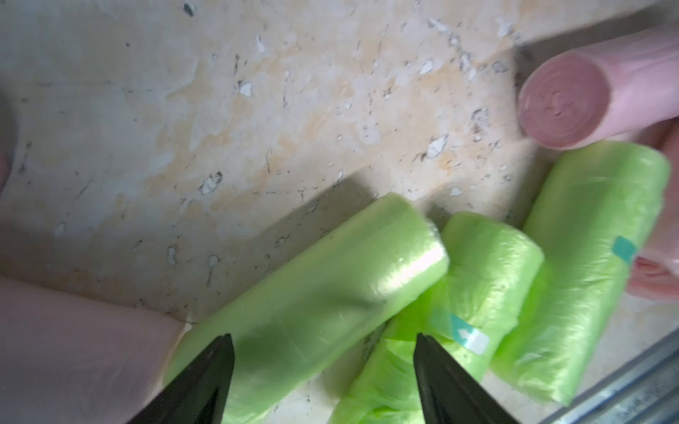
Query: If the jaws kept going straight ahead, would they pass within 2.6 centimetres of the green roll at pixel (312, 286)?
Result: Yes
